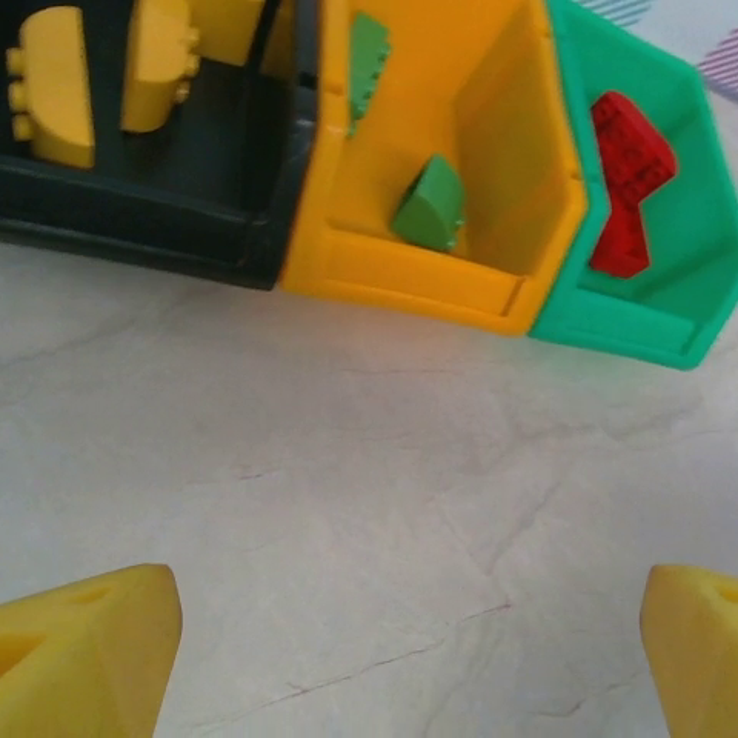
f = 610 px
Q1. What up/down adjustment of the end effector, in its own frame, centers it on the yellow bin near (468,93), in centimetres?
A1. Estimate: 6.4 cm up.

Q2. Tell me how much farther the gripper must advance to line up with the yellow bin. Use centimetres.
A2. 31.6 cm along the approach axis.

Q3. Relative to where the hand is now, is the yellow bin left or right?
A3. Right!

